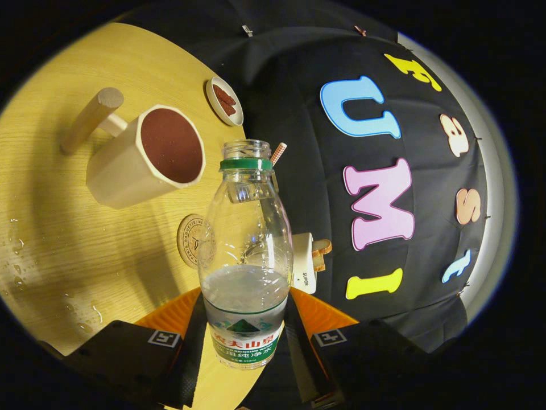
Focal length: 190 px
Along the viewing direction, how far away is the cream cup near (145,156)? 94 millimetres.
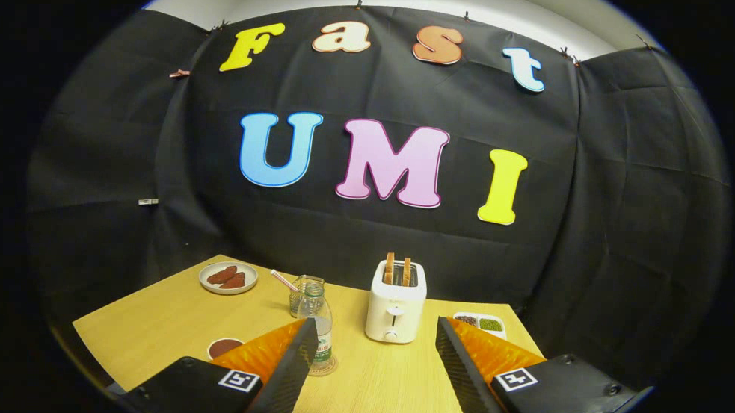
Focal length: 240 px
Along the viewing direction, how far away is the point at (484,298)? 813 millimetres.
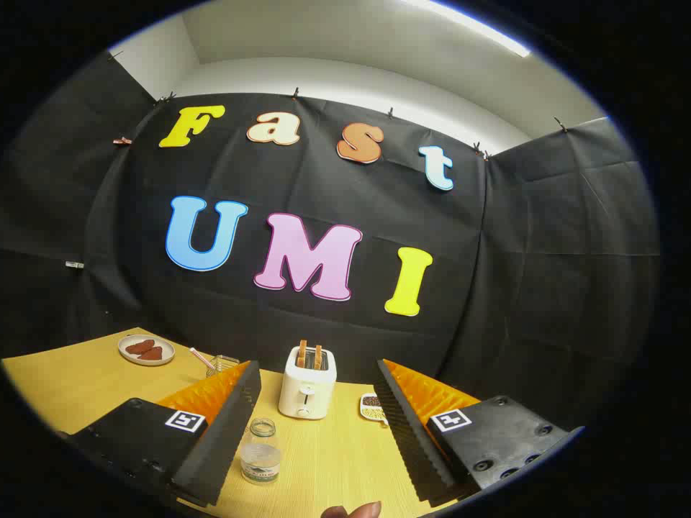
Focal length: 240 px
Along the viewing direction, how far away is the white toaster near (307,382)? 433 millimetres.
